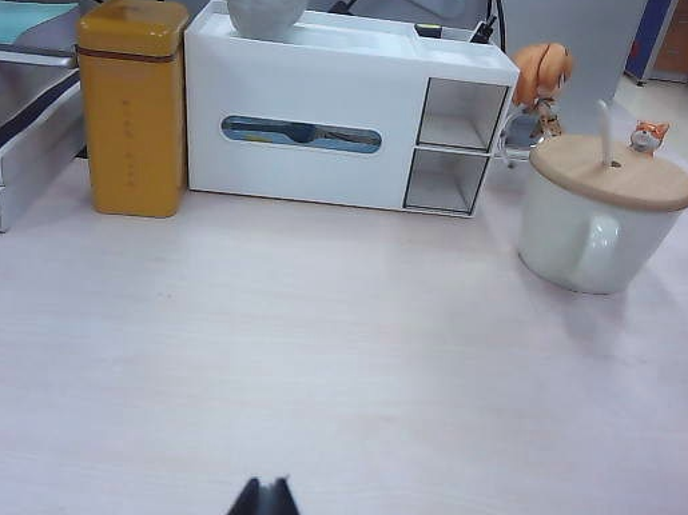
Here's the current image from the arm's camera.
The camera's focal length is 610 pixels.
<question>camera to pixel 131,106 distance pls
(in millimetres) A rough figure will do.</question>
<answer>~392 millimetres</answer>
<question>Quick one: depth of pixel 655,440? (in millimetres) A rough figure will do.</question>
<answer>~315 millimetres</answer>
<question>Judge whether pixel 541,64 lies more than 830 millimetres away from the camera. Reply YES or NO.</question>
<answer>NO</answer>
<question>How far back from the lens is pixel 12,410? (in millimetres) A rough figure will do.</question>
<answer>~277 millimetres</answer>
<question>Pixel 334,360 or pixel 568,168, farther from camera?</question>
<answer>pixel 568,168</answer>
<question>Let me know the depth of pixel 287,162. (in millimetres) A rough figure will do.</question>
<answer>~464 millimetres</answer>
